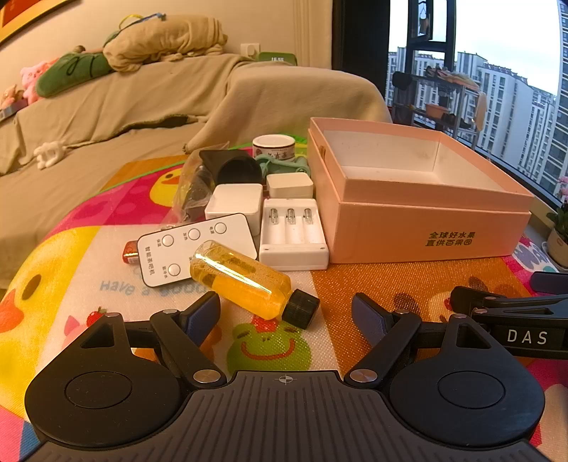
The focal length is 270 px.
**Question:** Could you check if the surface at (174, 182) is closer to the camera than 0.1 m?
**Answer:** No.

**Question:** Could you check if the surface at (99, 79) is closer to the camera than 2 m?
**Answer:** Yes.

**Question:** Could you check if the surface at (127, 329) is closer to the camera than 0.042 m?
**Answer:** No.

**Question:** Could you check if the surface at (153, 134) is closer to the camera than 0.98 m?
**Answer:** Yes.

